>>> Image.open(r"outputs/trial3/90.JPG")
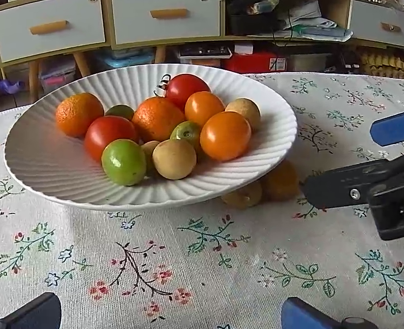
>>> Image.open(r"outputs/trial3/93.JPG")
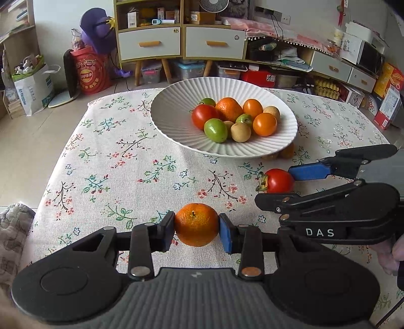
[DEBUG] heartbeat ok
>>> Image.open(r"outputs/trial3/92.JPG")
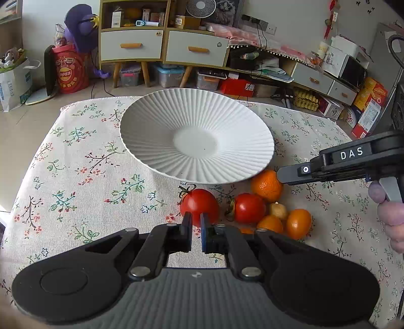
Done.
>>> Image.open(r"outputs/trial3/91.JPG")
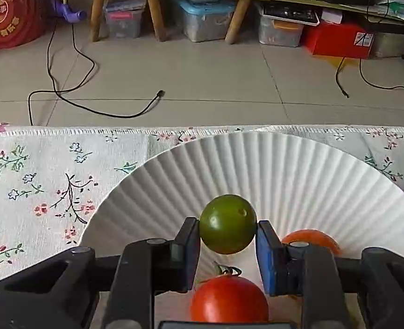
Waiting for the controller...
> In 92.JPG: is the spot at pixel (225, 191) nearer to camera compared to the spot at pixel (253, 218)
no
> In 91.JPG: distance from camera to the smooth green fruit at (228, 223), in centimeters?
14.3 cm
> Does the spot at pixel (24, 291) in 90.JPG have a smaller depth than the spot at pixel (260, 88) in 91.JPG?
yes
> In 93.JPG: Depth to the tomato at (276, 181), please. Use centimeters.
18.2 cm
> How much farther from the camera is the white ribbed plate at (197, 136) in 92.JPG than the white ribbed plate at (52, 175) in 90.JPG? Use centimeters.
7.6 cm
